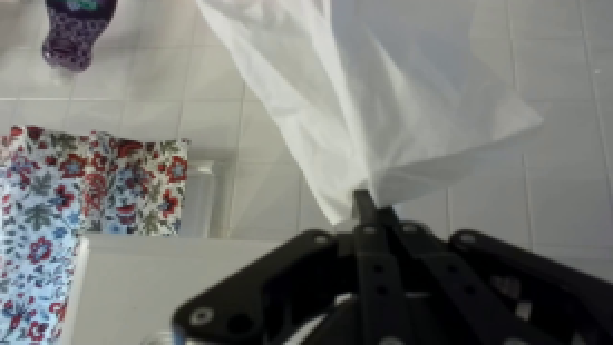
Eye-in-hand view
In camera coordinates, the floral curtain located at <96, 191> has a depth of 516mm.
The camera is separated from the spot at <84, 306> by 238mm.
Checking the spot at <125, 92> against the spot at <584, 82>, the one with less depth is the spot at <584, 82>.
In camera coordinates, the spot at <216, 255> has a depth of 239mm.
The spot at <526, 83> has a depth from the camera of 567mm.
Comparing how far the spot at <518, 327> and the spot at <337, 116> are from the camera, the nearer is the spot at <518, 327>.
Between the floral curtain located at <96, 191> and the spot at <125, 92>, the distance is 233mm.
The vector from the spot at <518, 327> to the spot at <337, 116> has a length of 116mm.
